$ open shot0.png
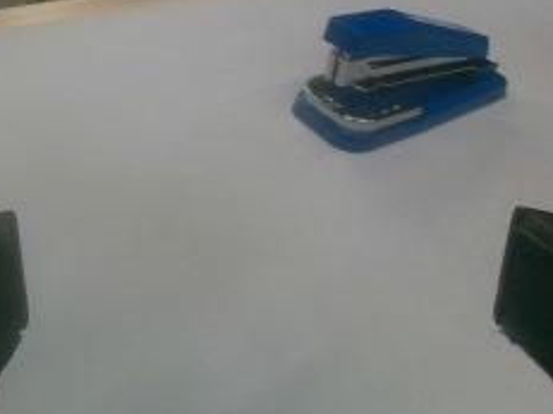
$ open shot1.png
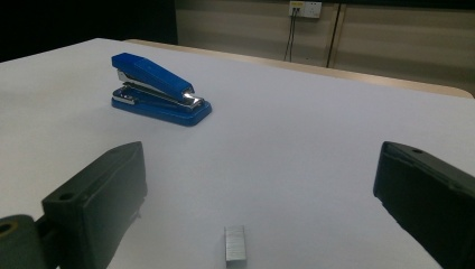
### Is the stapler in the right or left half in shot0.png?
Right.

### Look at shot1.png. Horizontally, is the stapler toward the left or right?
Left.

